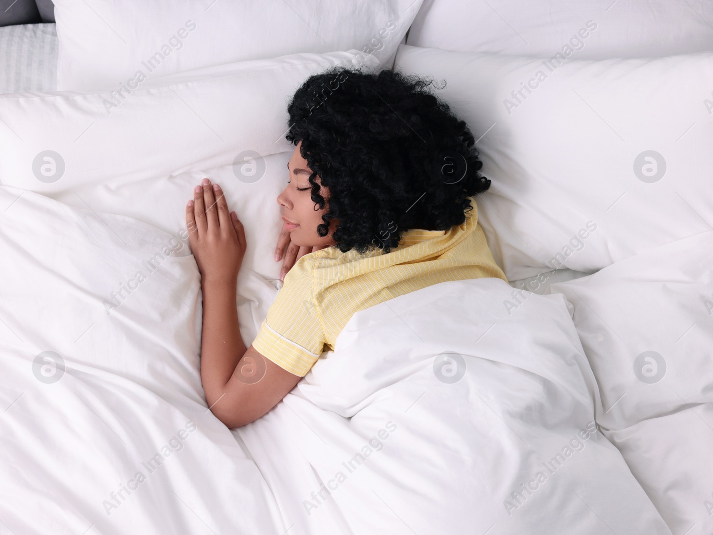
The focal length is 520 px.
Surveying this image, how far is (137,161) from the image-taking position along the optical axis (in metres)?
1.03

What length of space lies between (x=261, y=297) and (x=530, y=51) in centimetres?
89

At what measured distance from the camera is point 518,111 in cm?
114

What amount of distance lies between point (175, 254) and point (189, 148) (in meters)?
0.22

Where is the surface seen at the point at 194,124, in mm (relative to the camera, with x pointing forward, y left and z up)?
(1044, 326, 286)

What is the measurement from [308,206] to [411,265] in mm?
240

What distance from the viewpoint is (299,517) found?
84cm

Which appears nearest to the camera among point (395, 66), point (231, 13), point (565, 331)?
point (565, 331)

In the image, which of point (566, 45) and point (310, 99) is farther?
point (566, 45)

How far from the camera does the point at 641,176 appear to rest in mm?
1056

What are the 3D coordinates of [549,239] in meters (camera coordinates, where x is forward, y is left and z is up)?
(1.16, -0.42, 0.06)

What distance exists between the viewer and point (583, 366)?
3.13 feet

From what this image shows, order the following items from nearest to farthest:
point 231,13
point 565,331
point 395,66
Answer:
point 565,331, point 231,13, point 395,66

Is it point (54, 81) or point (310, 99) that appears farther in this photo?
point (54, 81)

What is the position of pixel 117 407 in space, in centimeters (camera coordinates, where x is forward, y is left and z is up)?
(86, 40, -23)

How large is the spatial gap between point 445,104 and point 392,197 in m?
0.28

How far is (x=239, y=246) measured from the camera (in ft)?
3.58

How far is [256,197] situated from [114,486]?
61cm

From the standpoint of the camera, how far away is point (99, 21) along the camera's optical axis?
1.11 meters

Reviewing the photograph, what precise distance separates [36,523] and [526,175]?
109 centimetres

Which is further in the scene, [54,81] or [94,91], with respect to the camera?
[54,81]

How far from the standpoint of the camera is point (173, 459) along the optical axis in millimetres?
839

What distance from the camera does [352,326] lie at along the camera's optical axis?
916 millimetres
